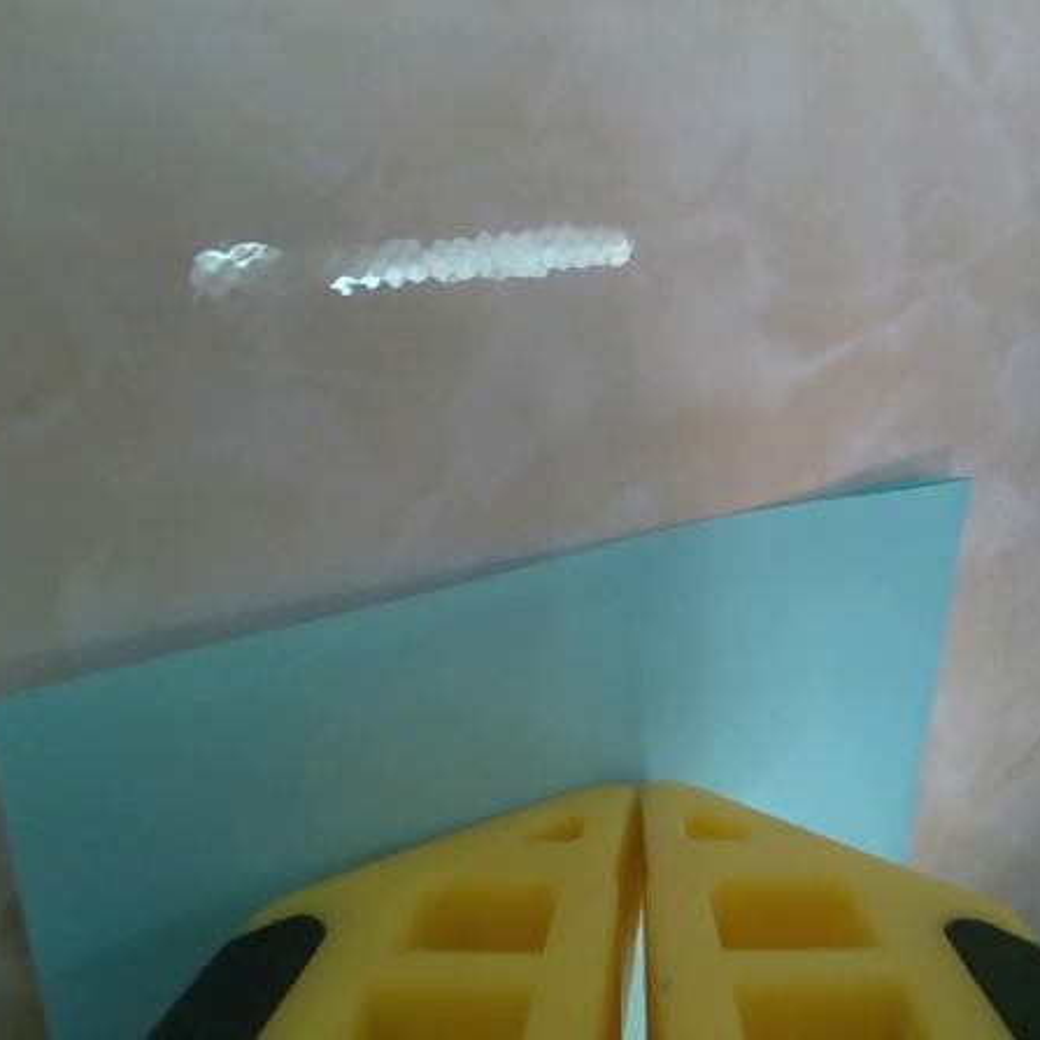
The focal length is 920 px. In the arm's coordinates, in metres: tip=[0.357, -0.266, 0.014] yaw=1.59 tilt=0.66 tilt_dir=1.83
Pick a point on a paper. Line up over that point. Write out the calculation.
Paper: at (750, 654)
Where the gripper would land: (632, 823)
Offset right in the image ≈ 0.013 m
Offset up in the image ≈ 0.015 m
Image right, in the arm's axes = (cos(yaw), sin(yaw)) = (cos(1.59), sin(1.59)) = (-0.019, 1.000)
Image up, in the arm's axes = (-sin(yaw), cos(yaw)) = (-1.000, -0.019)
Move = offset right × image right + offset up × image up = 0.013 × (-0.019, 1.000) + 0.015 × (-1.000, -0.019) = (-0.015, 0.013) m
New position = tip + move = (0.357, -0.266) + (-0.015, 0.013) = (0.342, -0.253) m
Distance to move = √((-0.015)² + 0.013²) = 0.01985 m
Lined up before the move (within 0.02 m)? 0.01985 < 0.02, so yes
